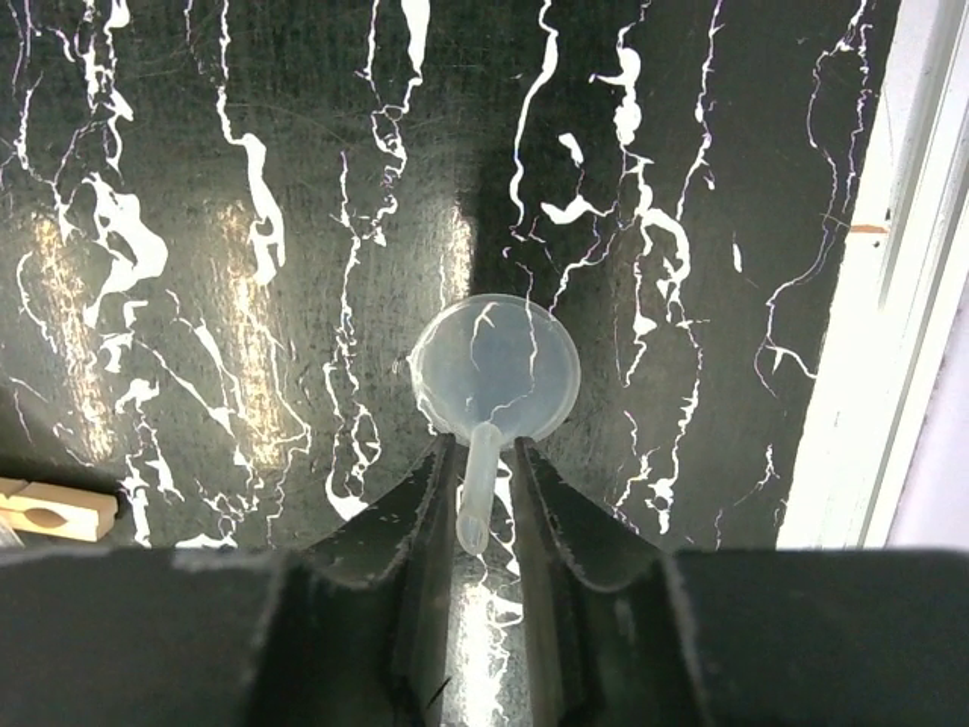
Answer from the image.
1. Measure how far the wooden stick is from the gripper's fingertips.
~8.2 inches
